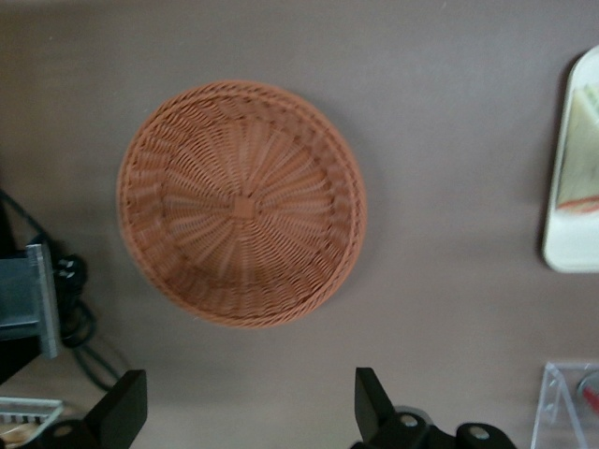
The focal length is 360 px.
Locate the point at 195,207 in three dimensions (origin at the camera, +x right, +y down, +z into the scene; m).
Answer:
(-0.136, -0.028, 0.462)

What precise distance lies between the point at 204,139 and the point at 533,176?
1.327 feet

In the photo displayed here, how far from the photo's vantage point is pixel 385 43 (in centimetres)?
41.2

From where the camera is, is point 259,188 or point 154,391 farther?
point 154,391

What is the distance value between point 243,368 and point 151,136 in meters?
0.347

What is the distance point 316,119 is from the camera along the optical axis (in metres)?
0.384

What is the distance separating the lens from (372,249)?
47.7 cm

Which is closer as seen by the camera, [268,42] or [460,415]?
[268,42]

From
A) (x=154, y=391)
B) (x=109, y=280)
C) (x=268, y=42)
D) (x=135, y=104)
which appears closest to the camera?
(x=268, y=42)

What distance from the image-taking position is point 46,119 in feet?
1.499

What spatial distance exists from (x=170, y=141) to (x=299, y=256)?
0.212m

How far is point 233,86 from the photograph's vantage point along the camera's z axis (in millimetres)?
382

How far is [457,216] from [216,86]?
0.327 meters

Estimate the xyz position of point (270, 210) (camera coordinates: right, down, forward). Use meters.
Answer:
(-0.039, -0.024, 0.453)

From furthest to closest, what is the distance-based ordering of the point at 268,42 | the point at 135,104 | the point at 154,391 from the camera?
the point at 154,391 > the point at 135,104 > the point at 268,42

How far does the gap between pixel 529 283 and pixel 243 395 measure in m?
0.436

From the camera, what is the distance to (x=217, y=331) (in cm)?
52.3

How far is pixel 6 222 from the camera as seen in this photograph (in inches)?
19.46

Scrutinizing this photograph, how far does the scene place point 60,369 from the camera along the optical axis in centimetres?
55.8

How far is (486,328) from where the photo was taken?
1.637 ft

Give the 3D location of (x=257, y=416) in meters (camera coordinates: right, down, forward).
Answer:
(-0.068, 0.291, 0.559)

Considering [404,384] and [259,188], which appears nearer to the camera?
[259,188]

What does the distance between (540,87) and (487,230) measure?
0.578 feet
